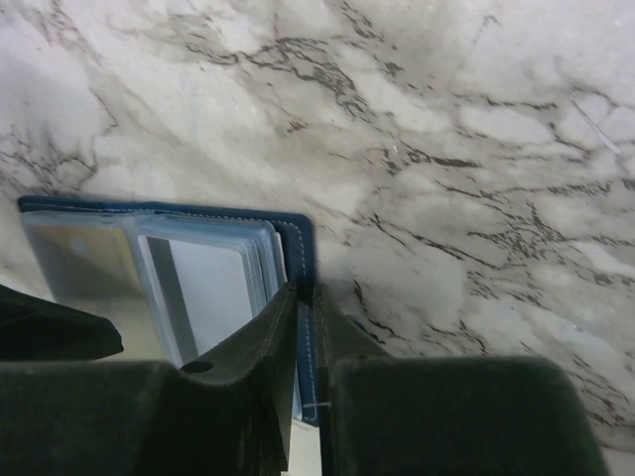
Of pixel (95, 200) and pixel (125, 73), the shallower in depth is pixel (125, 73).
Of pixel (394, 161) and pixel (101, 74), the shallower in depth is pixel (394, 161).
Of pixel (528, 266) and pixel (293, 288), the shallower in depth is pixel (528, 266).
